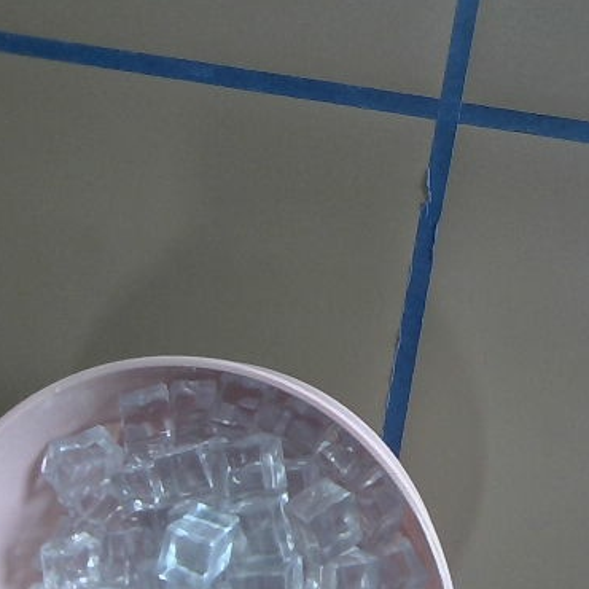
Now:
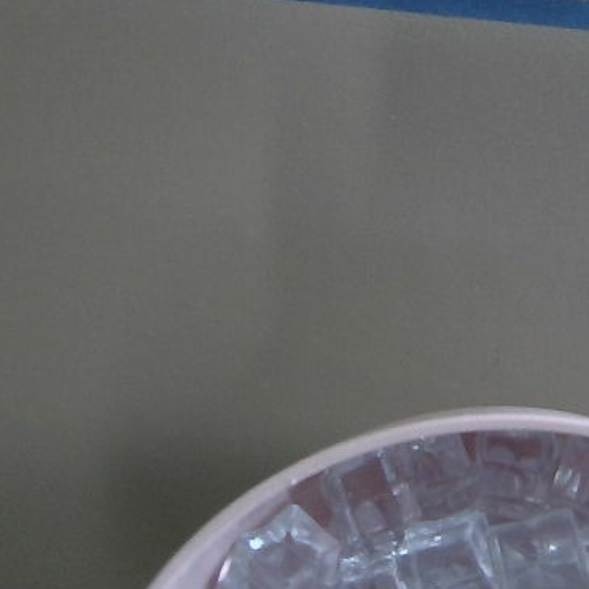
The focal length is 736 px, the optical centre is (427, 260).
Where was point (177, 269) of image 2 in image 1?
[55, 260]
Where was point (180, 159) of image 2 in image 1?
[62, 182]
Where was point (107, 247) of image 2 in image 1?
[7, 241]
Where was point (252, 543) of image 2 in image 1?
[62, 443]
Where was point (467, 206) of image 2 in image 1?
[260, 226]
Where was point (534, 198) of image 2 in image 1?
[307, 223]
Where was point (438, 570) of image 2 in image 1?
[183, 470]
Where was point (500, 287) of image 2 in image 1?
[280, 286]
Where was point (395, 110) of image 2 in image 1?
[213, 155]
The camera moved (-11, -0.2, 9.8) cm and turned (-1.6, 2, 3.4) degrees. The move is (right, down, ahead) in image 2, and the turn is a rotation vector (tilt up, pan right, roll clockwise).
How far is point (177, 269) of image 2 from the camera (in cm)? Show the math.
In image 1: (55, 260)
Lens distortion: small
Corrected for the turn = (55, 260) rotated by (1.6, -2, -3.4) degrees = (22, 263)
Shift in x = 22 − 177 = -155 px
Pixels from centre = 22 − 427 = -405 px
Depth = (focal length × move right − pixels from centre × move ahead) / shift = (736 × (-11) − (-405) × 9.8) / (-155) = (-8096 − (-3969)) / (-155) = -4127 / (-155) = 26.6 cm
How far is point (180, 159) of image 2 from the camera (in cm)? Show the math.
In image 1: (62, 182)
Lens distortion: small
Corrected for the turn = (62, 182) rotated by (1.6, -2, -3.4) degrees = (24, 183)
Shift in x = 24 − 180 = -156 px
Pixels from centre = 24 − 427 = -403 px
Depth = (focal length × move right − pixels from centre × move ahead) / shift = (736 × (-11) − (-403) × 9.8) / (-156) = (-8096 − (-3949.4)) / (-156) = -4146.6 / (-156) = 26.6 cm
